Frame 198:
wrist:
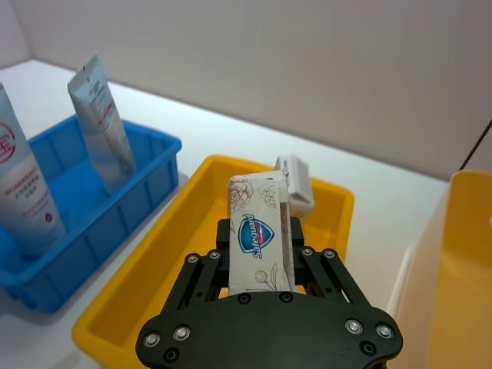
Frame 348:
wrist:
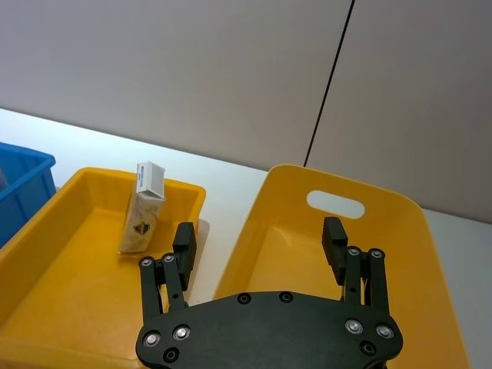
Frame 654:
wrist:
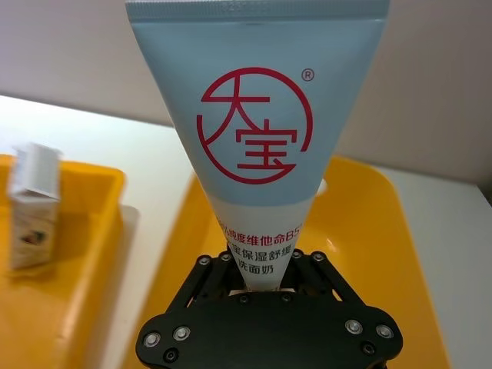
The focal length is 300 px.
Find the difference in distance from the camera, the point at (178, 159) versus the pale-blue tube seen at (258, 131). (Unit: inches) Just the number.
14.2
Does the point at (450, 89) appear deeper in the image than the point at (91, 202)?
yes
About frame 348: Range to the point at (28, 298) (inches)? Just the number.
13.0
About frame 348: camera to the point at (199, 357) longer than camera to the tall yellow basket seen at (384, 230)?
no
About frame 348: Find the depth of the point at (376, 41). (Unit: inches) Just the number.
16.2
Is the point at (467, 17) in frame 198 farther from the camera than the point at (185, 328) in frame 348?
yes
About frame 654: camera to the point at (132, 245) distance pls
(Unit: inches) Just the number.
13.4
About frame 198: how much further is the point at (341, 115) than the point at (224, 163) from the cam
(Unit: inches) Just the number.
4.4
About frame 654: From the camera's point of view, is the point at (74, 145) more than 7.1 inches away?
yes
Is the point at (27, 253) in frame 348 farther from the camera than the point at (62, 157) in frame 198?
no
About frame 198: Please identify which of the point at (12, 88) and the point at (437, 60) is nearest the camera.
point at (437, 60)
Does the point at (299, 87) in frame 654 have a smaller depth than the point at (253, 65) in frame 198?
yes
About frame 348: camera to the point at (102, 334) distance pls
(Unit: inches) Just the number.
12.5
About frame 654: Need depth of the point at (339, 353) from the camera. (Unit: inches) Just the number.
3.7
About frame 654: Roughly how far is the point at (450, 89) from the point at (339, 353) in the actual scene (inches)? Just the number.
16.6
